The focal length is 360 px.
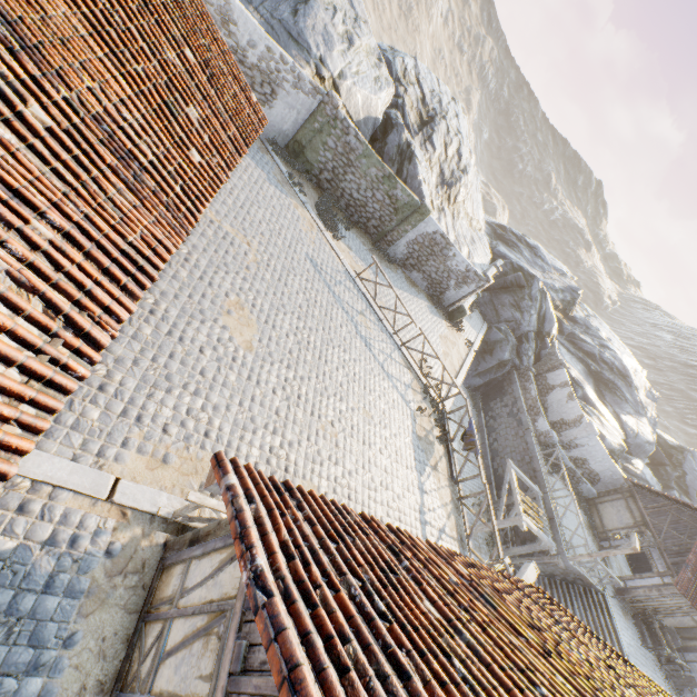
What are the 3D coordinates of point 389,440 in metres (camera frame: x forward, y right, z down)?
(11.43, 1.32, 2.95)

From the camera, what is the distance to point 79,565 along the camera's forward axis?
4842mm

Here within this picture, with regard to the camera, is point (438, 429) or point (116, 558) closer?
point (116, 558)

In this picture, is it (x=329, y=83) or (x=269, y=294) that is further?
(x=329, y=83)

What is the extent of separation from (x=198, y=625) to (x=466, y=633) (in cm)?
289

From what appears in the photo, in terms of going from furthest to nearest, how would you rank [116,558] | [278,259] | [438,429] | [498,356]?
[498,356], [438,429], [278,259], [116,558]

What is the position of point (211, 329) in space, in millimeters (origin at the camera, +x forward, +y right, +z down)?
(8381, -3228, -451)

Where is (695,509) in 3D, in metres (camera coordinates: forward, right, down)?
(19.49, 18.88, 8.76)

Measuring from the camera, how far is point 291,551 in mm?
2756

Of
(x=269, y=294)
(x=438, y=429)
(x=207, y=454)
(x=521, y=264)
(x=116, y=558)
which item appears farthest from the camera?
(x=521, y=264)

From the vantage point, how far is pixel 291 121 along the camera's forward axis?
1513 centimetres

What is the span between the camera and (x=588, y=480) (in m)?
23.9

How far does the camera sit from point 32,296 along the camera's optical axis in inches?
117

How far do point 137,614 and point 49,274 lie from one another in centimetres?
483

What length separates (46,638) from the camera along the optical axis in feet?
14.2

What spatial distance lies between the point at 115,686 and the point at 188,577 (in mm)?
1516

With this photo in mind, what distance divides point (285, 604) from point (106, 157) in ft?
15.6

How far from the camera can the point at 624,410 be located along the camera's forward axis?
33.1 metres

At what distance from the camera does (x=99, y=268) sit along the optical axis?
358 cm

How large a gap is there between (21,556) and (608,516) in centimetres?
2847

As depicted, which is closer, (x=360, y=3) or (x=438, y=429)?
(x=438, y=429)

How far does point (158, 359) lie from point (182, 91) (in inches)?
185

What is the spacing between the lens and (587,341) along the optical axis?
34418 millimetres
